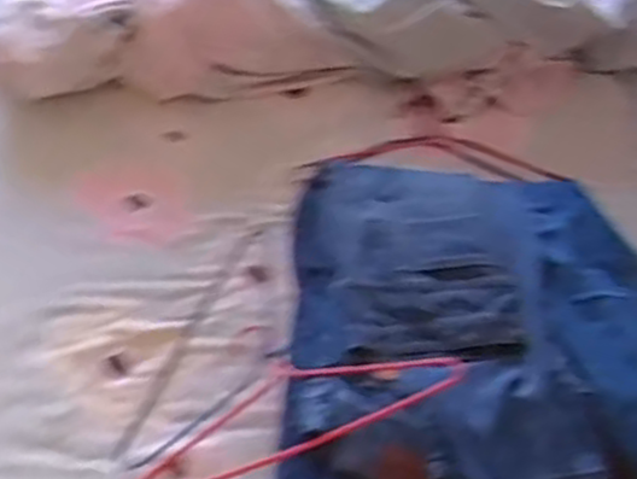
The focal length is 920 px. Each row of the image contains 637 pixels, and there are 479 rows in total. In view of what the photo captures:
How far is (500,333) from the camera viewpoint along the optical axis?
1.111m

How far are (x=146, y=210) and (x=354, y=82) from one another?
402mm

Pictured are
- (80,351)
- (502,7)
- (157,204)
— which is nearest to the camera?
(80,351)

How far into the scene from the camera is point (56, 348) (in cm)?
114.7

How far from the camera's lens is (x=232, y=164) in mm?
1392

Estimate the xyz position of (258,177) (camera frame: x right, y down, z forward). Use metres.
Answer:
(-0.091, -0.094, 1.394)

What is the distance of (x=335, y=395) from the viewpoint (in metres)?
1.073

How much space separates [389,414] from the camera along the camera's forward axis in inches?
41.63

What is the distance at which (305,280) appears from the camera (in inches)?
48.46

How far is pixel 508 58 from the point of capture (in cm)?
145.3

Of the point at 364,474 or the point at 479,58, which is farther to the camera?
the point at 479,58

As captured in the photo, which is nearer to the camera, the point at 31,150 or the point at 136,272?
the point at 136,272

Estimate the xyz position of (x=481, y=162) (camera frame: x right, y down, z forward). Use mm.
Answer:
(247, -117, 1391)

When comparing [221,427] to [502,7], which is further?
[502,7]

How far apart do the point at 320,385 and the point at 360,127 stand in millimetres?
497

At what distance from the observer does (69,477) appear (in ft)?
3.423

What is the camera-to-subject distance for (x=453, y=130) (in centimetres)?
143.2

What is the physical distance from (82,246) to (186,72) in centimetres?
32.5

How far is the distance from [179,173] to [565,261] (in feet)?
1.886

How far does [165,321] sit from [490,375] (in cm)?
41.6

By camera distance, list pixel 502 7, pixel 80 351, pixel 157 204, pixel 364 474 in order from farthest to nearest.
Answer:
1. pixel 502 7
2. pixel 157 204
3. pixel 80 351
4. pixel 364 474

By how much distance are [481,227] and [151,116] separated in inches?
21.16

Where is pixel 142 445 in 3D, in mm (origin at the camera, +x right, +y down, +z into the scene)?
(-206, 242, 1082)
